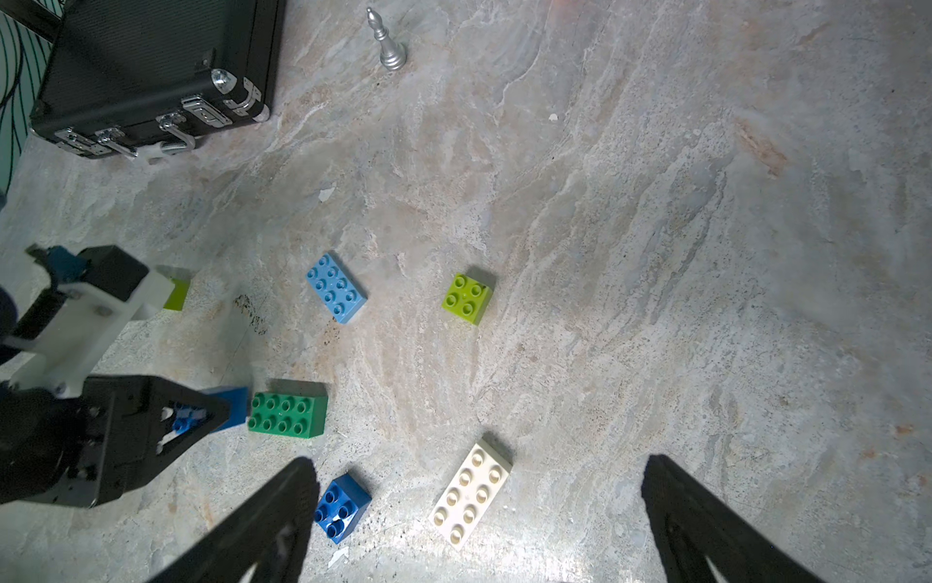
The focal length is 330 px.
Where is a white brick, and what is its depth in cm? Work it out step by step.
Position in the image: (472, 492)
Endpoints: (451, 481), (488, 506)
Size in pixels = √((488 − 451)² + (506 − 481)²) = 45 px
Physical size ≈ 3.4 cm
Depth = focal length × physical size / size in pixels = 330 × 3.4 / 45 = 24.9 cm
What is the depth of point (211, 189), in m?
0.396
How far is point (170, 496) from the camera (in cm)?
31.9
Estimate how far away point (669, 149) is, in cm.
28.5
